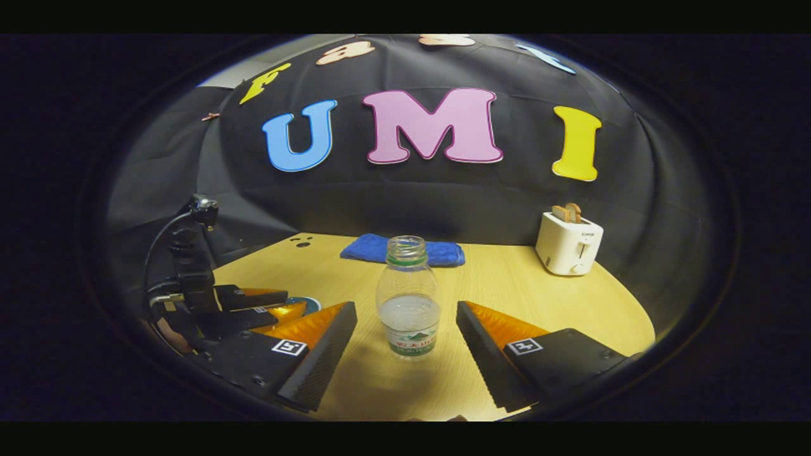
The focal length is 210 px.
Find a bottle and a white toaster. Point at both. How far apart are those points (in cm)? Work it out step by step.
Bottle: pixel (407, 284), depth ≈ 18.5 cm
White toaster: pixel (567, 244), depth ≈ 40.6 cm
Difference in the image plane ≈ 42.0 cm
Depth difference = 40.6 - 18.5 = 22.1 cm
Total distance = √(difference in the image plane² + depth difference²) = √(42.0² + 22.1²) = 47.5 cm
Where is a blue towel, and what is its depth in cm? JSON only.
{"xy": [446, 258], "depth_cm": 55.3}
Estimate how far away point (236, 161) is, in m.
0.61
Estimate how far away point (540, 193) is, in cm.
54.7
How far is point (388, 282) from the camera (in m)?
0.19
